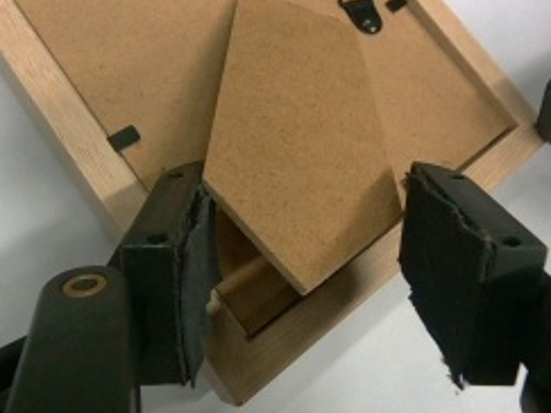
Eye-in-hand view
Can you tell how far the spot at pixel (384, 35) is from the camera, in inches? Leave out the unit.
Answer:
5.7
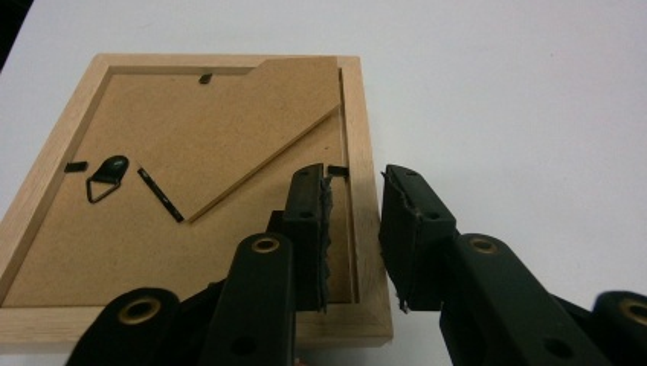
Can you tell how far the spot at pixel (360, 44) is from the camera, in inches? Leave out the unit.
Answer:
8.0
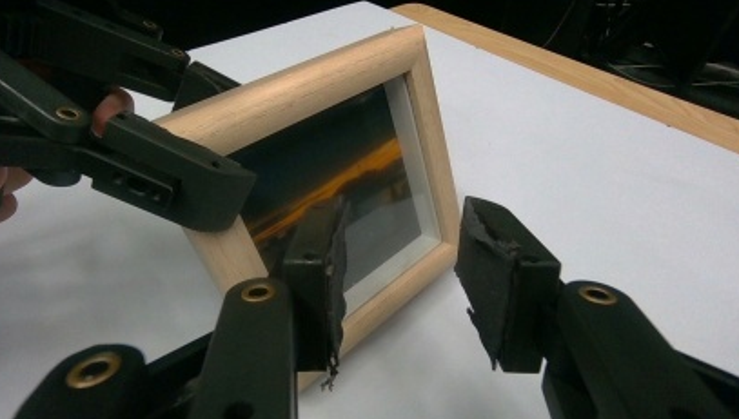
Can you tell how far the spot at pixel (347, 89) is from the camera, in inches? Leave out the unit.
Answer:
6.1
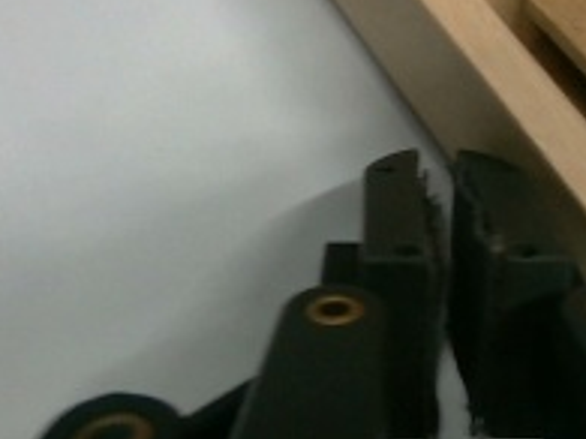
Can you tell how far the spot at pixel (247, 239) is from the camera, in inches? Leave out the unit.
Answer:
4.5
